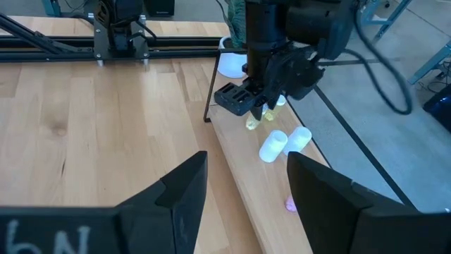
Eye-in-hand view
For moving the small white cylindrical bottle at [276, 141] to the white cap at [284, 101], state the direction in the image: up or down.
Up
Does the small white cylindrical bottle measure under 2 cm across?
No
